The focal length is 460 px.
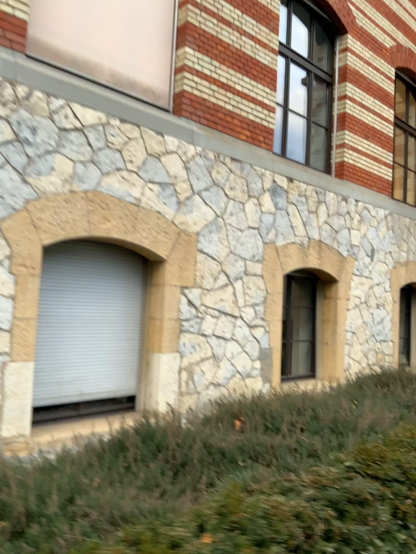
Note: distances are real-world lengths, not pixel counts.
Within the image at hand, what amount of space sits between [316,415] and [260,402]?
2.02 feet

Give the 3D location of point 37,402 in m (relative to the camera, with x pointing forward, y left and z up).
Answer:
(4.20, 1.54, -1.19)

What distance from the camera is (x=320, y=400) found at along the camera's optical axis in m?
4.07

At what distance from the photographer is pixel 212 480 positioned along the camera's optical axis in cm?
257

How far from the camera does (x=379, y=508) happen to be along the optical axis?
4.82ft

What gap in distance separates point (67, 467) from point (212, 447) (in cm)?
92

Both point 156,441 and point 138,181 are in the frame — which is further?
point 138,181

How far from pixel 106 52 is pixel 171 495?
4109mm

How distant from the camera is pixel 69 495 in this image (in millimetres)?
2342

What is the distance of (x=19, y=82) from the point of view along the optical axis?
3766mm

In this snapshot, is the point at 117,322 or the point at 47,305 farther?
the point at 117,322

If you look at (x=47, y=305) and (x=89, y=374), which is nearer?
(x=47, y=305)

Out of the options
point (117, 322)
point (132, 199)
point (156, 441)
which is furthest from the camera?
point (117, 322)

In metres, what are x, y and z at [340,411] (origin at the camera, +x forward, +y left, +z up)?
(3.71, -1.06, -1.12)

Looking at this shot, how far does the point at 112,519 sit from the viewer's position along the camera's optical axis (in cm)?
218

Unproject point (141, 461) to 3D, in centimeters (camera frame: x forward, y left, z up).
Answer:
(291, 42, -119)

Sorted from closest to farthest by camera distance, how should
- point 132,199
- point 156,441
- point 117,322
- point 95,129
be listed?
point 156,441
point 95,129
point 132,199
point 117,322

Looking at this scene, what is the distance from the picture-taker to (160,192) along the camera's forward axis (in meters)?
4.78

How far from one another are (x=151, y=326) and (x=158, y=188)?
1.45m

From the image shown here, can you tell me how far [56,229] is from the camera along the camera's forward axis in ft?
13.1

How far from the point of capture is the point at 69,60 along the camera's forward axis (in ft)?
14.2

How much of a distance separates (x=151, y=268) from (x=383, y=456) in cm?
360

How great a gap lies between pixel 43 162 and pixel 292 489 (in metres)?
3.37
